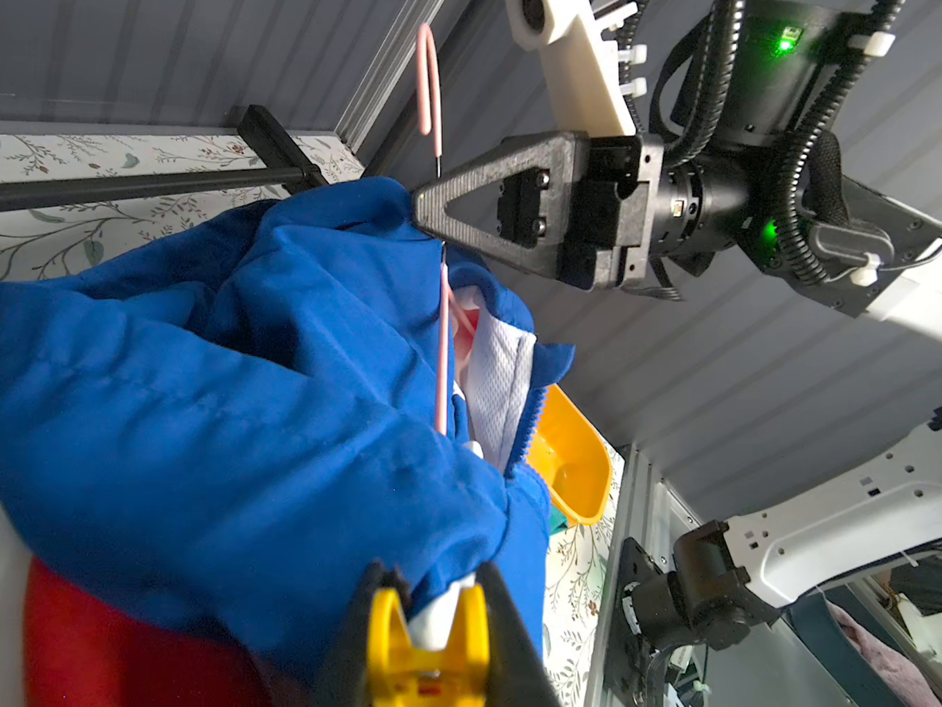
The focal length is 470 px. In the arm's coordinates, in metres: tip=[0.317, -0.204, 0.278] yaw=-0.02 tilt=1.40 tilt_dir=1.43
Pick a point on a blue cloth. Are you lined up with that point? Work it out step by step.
Blue cloth: pixel (216, 455)
Spot straight below the gripper: (404, 600)
Error right in the picture: about -0.045 m
Error up in the picture: about 0.029 m
Picture right, in the arm's axes = (cos(yaw), sin(yaw)) = (cos(-0.02), sin(-0.02)) = (1.000, -0.020)
Picture up, in the arm's axes = (-sin(yaw), cos(yaw)) = (0.020, 1.000)
Move = error right * picture right + error up * picture up = -0.045 * (1.000, -0.020) + 0.029 * (0.020, 1.000) = (-0.044, 0.030) m
New position = tip + move = (0.317, -0.204) + (-0.044, 0.030) = (0.273, -0.174) m
Distance to move = sqrt((-0.044)^2 + 0.030^2) = 0.053 m
Lined up (within 0.02 m)? 0.053 >= 0.02, so no
